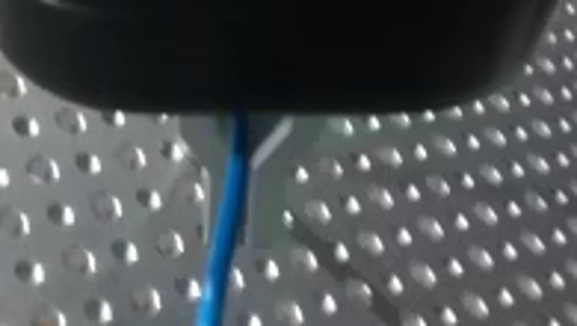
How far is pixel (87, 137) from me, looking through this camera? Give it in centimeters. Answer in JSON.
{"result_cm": 25.4}
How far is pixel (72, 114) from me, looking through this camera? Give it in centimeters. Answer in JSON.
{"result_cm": 25.7}
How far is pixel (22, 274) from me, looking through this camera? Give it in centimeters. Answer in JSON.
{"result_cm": 22.2}
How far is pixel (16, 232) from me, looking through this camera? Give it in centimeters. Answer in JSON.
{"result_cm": 22.7}
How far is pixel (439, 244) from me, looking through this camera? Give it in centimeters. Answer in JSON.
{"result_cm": 30.6}
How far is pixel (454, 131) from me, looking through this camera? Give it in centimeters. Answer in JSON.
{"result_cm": 34.3}
